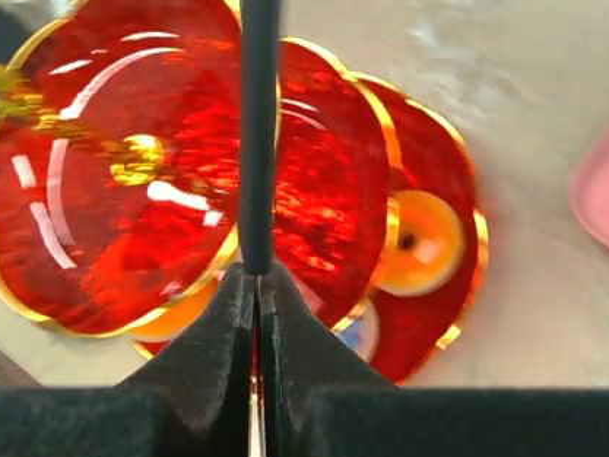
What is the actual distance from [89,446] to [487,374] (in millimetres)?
413

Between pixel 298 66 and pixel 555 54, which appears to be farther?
pixel 555 54

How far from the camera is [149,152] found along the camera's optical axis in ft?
0.901

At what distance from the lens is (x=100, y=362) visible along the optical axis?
544 mm

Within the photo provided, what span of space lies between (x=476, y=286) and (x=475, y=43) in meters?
0.183

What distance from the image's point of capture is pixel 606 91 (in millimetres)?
421

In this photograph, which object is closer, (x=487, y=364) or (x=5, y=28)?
(x=487, y=364)

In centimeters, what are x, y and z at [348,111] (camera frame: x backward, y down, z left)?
(-32.9, -6.1, -2.2)

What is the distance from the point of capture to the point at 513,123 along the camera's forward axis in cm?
44.1

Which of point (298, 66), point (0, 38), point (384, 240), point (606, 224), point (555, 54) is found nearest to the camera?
point (384, 240)

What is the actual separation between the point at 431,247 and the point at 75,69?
0.245m

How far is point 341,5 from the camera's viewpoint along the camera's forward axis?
0.516 meters

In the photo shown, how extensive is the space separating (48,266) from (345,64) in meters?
0.309

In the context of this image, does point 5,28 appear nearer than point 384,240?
No

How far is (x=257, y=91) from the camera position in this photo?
10.0cm

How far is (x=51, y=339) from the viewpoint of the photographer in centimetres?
57.0

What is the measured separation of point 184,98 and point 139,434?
25.1cm

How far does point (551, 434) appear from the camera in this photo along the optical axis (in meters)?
0.034

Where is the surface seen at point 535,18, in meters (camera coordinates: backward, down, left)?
(-0.449, -0.147, -0.160)

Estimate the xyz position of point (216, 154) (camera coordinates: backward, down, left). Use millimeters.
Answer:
(-264, -31, 37)

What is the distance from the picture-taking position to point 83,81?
290mm

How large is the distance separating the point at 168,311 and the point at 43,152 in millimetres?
109

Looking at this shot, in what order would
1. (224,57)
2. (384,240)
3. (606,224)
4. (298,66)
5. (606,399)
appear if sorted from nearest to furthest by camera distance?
(606,399) → (224,57) → (384,240) → (298,66) → (606,224)
